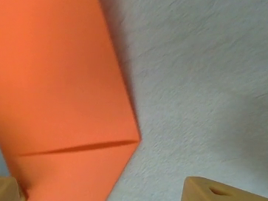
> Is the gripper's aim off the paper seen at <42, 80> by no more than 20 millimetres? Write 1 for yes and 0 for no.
0
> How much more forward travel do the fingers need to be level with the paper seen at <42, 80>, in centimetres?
6.6 centimetres.
